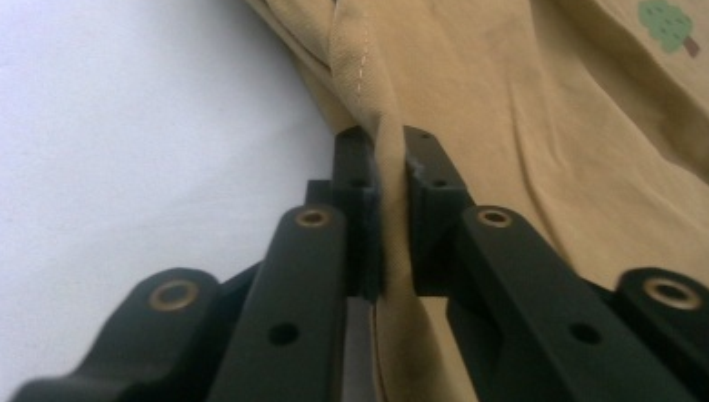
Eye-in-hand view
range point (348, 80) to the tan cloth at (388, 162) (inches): 1
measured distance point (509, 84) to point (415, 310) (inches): 3
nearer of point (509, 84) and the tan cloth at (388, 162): tan cloth at (388, 162)
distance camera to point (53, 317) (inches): 3
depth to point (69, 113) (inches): 4
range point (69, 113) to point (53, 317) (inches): 2
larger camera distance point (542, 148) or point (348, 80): point (542, 148)
